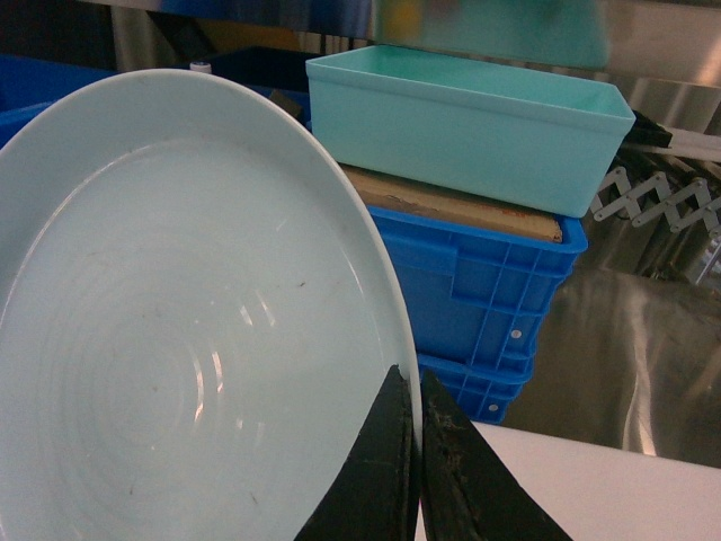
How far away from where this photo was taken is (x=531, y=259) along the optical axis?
40.7cm

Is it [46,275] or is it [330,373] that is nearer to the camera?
[330,373]

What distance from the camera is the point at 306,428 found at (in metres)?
0.11

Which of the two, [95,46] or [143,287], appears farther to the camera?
[95,46]

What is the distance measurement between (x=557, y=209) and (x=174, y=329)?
0.41m

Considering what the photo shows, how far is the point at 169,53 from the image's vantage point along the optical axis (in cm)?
130.4

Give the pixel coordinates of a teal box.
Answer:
(473, 118)

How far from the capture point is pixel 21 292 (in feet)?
0.49

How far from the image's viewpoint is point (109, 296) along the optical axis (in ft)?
0.46

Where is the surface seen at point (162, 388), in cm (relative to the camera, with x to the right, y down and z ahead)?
(-5.9, 3.1, 13.1)

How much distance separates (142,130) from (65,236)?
4.6 centimetres

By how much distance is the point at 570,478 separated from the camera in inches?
17.27

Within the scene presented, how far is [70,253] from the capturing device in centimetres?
14.7

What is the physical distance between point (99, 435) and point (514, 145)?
412 millimetres

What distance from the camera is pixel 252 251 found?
12.6cm

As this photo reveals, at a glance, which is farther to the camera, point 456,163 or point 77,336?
point 456,163

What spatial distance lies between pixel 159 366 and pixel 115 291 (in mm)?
29

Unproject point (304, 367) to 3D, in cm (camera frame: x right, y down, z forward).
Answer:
(-1.6, 2.2, 11.6)
